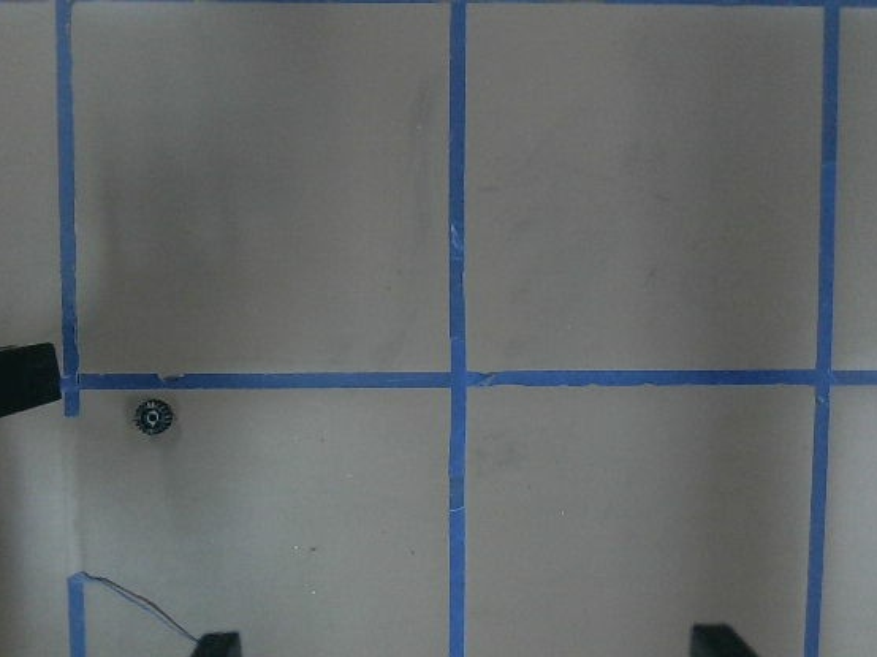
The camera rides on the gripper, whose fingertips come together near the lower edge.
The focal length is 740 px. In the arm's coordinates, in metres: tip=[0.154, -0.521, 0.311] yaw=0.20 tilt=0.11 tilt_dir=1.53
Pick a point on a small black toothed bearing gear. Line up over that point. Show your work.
Small black toothed bearing gear: pixel (152, 418)
Where the gripper would land: (415, 467)
Error right in the image: about -0.165 m
Error up in the image: about 0.036 m
Image right, in the arm's axes = (cos(yaw), sin(yaw)) = (cos(0.20), sin(0.20)) = (0.980, 0.199)
Image up, in the arm's axes = (-sin(yaw), cos(yaw)) = (-0.199, 0.980)
Move = error right * image right + error up * image up = -0.165 * (0.980, 0.199) + 0.036 * (-0.199, 0.980) = (-0.169, 0.002) m
New position = tip + move = (0.154, -0.521) + (-0.169, 0.002) = (-0.015, -0.519) m
Distance to move = sqrt((-0.169)^2 + 0.002^2) = 0.169 m
Lined up already (within 0.02 m)? 0.169 >= 0.02, so no
